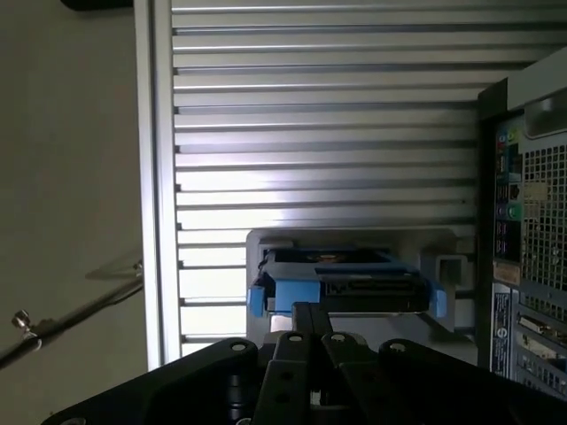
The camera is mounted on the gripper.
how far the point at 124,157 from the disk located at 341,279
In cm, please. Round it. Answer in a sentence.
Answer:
The estimated distance from the disk located at 341,279 to the point at 124,157 is 108 centimetres.
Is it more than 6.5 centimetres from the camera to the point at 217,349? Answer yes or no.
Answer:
Yes.
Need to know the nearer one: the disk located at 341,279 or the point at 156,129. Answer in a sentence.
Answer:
Between the disk located at 341,279 and the point at 156,129, the one that comes first in depth is the disk located at 341,279.
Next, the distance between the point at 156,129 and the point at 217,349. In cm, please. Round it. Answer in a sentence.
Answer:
The distance from the point at 156,129 to the point at 217,349 is 31 centimetres.
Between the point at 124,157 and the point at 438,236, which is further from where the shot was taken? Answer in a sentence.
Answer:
Of the point at 438,236 and the point at 124,157, the one sitting further away is the point at 124,157.
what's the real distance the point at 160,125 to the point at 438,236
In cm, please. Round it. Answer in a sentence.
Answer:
distance from the point at 160,125 to the point at 438,236 is roughly 31 centimetres
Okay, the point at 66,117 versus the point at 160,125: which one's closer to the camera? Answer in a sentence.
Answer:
Checking the point at 66,117 against the point at 160,125, the one with less depth is the point at 160,125.
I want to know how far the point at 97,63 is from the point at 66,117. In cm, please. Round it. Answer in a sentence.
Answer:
The straight-line distance between the point at 97,63 and the point at 66,117 is 20 centimetres.
